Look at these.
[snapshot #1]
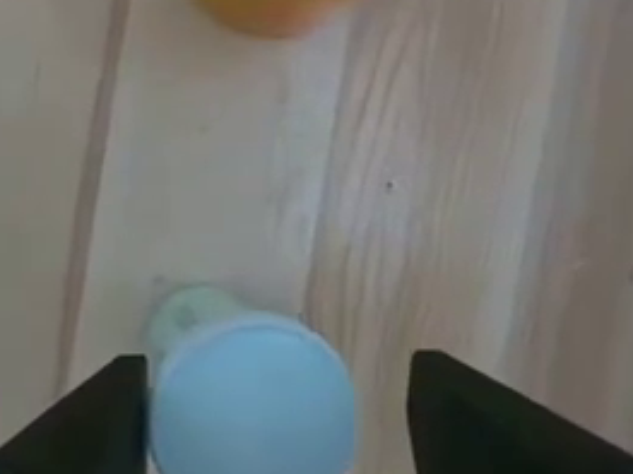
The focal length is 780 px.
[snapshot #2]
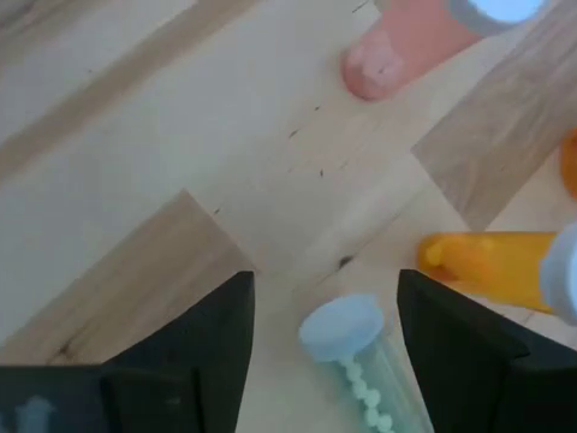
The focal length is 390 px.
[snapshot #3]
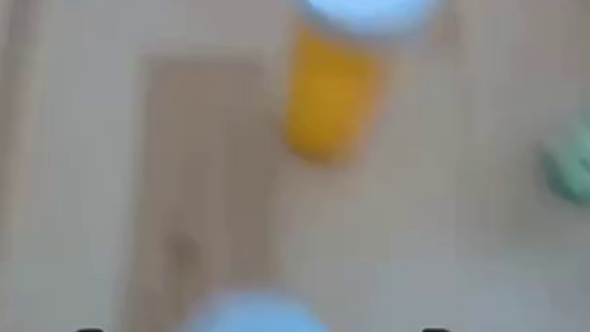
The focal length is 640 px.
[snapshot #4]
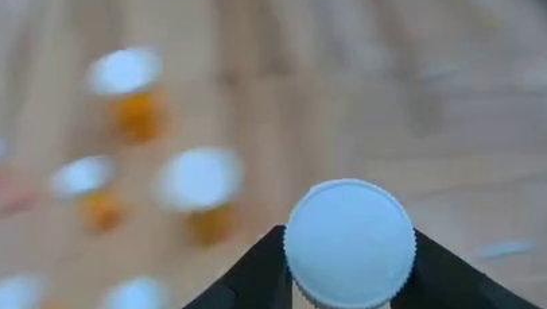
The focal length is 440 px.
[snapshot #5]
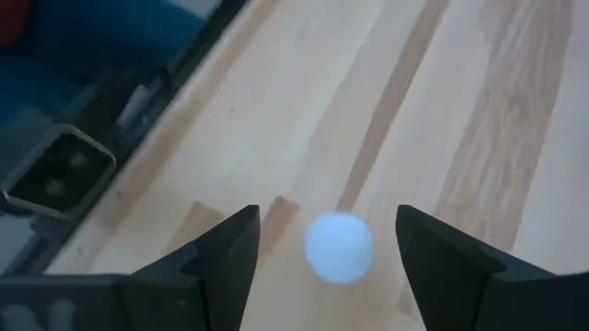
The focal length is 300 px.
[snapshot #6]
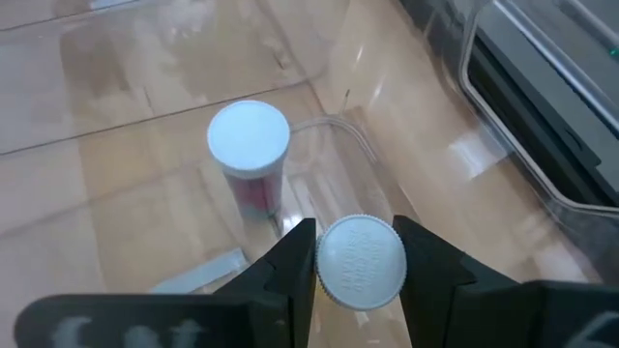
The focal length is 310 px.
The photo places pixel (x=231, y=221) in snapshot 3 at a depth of 16.3 cm.
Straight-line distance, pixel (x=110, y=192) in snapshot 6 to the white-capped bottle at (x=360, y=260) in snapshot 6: 13.6 cm.
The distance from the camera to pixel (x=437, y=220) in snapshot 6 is 17.3 cm.
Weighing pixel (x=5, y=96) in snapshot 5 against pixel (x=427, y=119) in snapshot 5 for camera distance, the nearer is pixel (x=427, y=119) in snapshot 5.
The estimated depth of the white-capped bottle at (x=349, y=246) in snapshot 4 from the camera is 8.1 cm.
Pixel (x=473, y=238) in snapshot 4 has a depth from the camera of 33.7 cm.
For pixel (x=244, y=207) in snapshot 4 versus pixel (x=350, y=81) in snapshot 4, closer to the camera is pixel (x=244, y=207) in snapshot 4.
